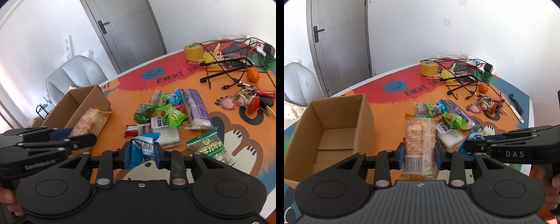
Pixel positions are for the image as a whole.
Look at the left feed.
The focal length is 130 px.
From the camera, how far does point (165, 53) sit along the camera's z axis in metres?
1.931

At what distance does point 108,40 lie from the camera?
1.628 m

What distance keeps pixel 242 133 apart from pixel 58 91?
1.051m

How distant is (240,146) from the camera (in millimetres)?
181

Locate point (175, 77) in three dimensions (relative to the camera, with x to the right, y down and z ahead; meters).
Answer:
(0.110, -0.117, 0.402)

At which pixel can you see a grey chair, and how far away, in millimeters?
[78,72], 911 millimeters

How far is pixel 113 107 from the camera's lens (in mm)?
408

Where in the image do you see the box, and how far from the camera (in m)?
(82,103), 0.282 m

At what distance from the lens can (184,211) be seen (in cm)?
3.7

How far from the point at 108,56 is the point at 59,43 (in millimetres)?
820

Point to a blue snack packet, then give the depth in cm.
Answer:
(140, 150), 13.1 cm

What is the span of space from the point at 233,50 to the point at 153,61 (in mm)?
388

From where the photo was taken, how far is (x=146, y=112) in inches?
11.60

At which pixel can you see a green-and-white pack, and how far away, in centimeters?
(212, 148), 18.5 centimeters

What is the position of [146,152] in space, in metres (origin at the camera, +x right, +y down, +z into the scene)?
(0.005, 0.039, 0.126)

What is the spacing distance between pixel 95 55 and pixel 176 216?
6.691 feet

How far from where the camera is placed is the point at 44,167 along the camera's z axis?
3.38 inches

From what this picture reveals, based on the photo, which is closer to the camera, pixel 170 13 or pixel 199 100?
pixel 199 100

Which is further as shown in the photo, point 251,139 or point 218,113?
point 218,113

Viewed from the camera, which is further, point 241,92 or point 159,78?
point 159,78

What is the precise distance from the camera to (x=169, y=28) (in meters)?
1.335
